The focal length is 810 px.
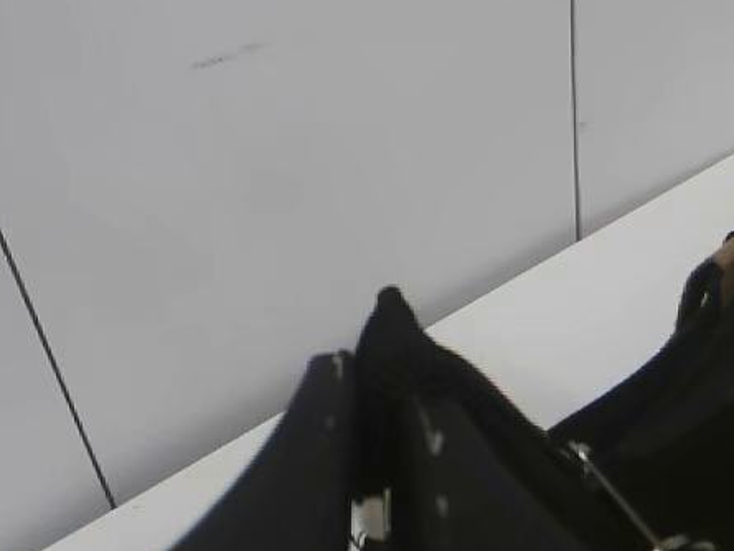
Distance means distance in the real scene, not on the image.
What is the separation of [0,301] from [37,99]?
11.3cm

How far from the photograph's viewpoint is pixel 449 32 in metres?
0.532

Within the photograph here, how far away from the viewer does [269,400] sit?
582mm

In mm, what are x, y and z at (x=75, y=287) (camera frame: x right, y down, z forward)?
(-166, 7, 463)

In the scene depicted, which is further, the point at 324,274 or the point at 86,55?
the point at 324,274

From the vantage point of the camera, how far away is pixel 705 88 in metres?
0.711

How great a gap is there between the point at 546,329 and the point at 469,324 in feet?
0.183

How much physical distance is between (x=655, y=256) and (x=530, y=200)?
10.7 centimetres

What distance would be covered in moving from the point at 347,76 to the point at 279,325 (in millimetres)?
176

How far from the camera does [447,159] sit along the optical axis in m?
0.580

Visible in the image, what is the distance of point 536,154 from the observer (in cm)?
62.9

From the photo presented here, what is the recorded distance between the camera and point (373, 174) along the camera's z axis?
21.61 inches

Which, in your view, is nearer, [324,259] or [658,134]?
[324,259]

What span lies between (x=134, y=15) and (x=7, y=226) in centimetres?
13.0

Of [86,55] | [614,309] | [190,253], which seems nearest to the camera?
[86,55]

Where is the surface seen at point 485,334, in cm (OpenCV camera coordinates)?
(8.6, 4.2, 59.1)

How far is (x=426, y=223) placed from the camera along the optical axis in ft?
1.955

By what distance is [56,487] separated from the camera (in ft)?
1.690

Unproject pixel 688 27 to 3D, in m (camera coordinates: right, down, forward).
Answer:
(0.267, -0.206, 0.663)

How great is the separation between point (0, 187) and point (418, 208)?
28.2 centimetres

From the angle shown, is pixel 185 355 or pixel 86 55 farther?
pixel 185 355

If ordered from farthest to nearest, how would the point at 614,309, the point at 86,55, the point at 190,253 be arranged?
1. the point at 614,309
2. the point at 190,253
3. the point at 86,55

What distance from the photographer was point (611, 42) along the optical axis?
620mm
